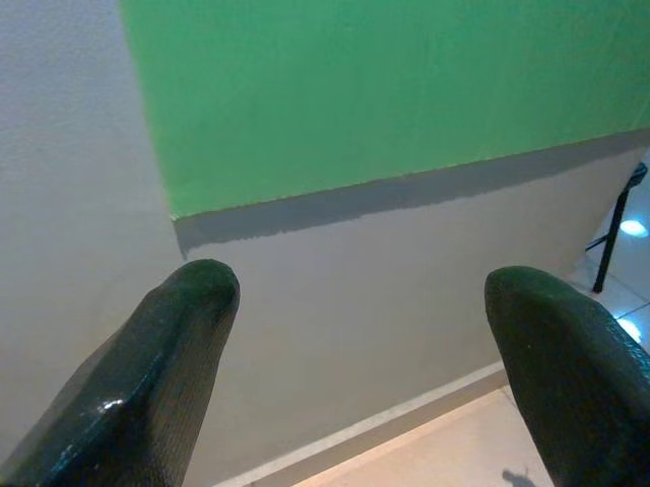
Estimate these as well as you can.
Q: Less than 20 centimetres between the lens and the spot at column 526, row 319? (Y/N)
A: Y
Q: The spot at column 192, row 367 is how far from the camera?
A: 7.2 centimetres or so.
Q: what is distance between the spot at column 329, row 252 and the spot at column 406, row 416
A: Roughly 55.2 centimetres in a straight line.
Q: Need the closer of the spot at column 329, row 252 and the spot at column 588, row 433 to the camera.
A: The spot at column 588, row 433 is nearer.
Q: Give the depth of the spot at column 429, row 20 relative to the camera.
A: 32.2 centimetres.
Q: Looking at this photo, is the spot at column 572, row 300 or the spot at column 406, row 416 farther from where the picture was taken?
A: the spot at column 406, row 416
